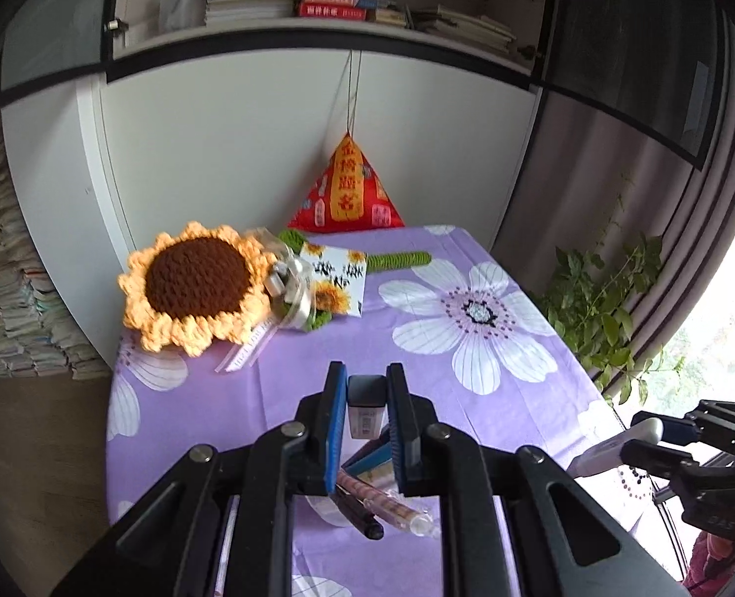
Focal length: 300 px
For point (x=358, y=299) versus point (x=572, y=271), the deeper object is point (x=572, y=271).
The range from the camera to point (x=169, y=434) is 0.229 meters.
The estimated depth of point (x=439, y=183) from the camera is 0.739 meters.
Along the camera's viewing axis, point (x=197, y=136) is 0.454 meters out.
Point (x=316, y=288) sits 0.358 meters from the camera.
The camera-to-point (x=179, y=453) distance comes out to 0.218 meters.
